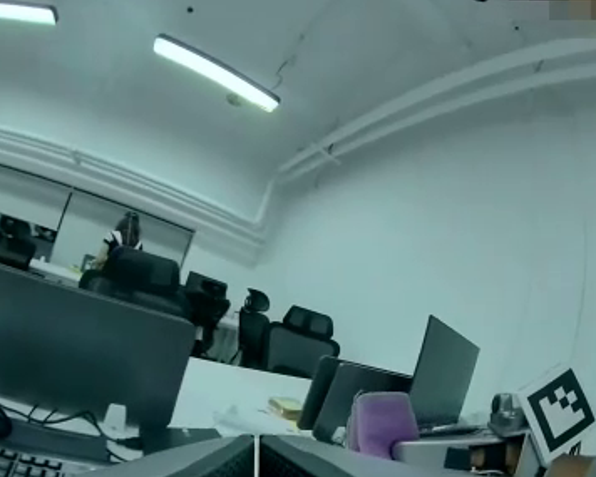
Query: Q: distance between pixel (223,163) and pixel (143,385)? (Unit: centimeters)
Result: 329.1 cm
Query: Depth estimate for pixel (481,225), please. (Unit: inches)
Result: 60.3 in
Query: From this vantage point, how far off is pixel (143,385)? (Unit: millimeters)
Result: 361 mm
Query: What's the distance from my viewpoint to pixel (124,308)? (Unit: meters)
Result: 0.367 m
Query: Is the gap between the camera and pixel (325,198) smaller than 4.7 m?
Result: yes
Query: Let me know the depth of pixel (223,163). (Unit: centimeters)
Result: 331.9 cm
